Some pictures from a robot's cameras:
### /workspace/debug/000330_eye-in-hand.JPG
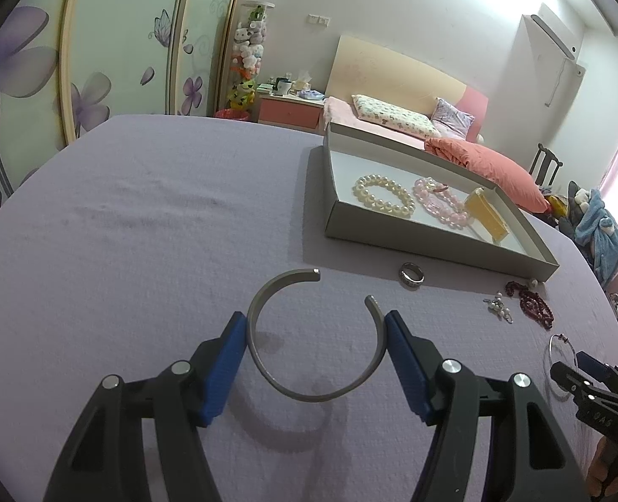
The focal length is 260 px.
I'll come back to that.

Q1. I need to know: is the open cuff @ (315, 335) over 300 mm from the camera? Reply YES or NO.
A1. NO

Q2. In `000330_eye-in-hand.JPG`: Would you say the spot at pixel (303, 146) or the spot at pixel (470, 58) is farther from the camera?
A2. spot at pixel (470, 58)

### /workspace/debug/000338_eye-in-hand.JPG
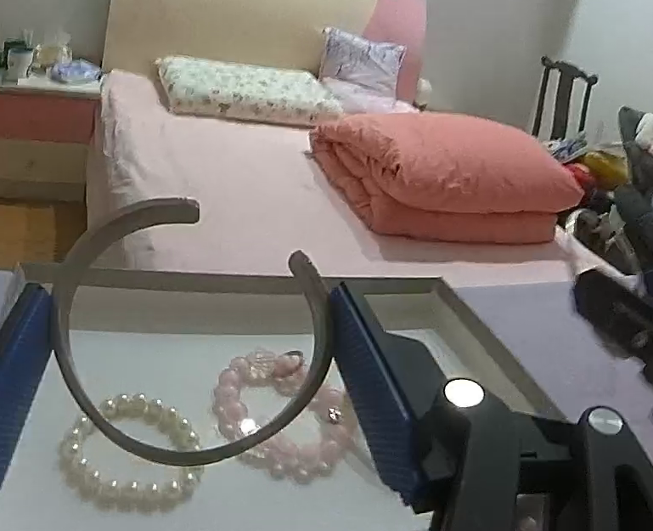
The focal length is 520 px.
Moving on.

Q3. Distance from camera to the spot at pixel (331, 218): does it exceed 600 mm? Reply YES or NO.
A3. YES

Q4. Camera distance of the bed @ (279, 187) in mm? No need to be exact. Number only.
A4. 1355

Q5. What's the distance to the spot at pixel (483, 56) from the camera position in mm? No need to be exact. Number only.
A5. 2651

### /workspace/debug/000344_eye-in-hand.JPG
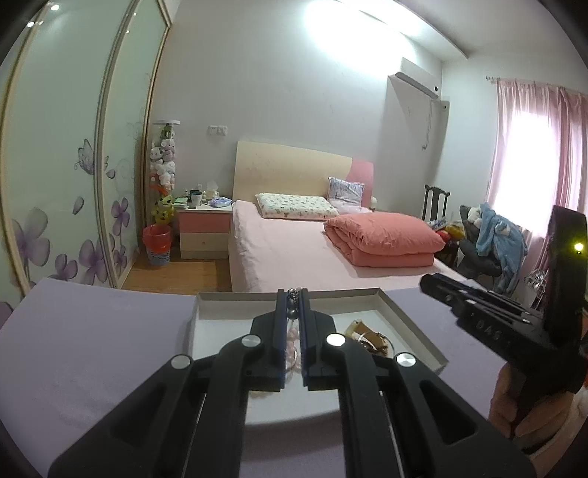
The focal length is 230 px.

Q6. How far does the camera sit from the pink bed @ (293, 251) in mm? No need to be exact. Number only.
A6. 1308

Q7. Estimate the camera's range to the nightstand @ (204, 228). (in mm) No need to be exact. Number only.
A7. 1780

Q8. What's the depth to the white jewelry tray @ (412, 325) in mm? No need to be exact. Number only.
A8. 310

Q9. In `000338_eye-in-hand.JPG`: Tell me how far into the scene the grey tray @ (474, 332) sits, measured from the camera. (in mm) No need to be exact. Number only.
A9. 390

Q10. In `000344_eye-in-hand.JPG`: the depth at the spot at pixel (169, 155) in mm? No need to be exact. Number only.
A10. 1603

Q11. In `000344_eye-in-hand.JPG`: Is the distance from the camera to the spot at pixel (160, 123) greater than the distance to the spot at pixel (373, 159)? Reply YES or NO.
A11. NO

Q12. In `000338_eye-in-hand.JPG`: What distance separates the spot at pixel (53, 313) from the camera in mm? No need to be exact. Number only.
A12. 107

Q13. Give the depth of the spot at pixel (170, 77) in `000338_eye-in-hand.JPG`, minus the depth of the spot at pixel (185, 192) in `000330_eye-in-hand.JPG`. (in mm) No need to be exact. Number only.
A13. 1481

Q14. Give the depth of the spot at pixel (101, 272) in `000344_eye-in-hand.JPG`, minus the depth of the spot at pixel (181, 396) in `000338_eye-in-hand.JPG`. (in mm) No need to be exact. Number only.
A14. 760

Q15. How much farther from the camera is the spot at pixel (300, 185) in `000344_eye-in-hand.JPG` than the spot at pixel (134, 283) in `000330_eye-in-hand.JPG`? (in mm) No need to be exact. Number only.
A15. 2036

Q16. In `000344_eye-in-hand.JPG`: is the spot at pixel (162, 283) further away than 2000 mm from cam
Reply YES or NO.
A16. NO

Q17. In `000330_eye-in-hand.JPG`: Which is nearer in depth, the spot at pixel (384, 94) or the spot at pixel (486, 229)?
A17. spot at pixel (486, 229)

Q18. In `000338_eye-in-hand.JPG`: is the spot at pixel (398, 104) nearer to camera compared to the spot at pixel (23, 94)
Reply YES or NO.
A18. NO

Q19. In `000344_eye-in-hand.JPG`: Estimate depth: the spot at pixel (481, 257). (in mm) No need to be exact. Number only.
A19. 1484

